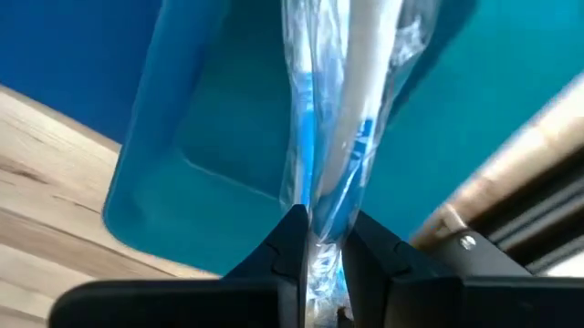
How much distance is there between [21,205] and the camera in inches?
8.14

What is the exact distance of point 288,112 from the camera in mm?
170

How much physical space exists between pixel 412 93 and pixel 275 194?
4.18 inches

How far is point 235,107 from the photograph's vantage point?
0.168m

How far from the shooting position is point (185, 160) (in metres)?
0.184

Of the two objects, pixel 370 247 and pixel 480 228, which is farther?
pixel 480 228

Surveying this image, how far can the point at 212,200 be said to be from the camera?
0.181 m

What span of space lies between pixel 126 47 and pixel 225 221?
10.7 cm

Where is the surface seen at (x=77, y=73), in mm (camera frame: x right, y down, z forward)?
(-116, -48, 155)

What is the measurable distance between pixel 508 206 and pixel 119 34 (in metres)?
0.261

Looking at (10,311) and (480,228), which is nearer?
(480,228)

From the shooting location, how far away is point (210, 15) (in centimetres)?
14.2

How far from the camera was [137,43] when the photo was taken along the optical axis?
14.7 centimetres

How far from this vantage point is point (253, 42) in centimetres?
14.9

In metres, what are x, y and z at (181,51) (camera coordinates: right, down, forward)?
(-0.058, -0.056, 0.147)

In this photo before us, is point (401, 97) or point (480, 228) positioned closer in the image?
point (401, 97)

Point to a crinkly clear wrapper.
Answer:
(339, 137)

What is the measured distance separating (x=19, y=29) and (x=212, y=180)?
120 mm

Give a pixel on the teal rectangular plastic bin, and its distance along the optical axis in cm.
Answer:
(197, 137), 17.7 cm
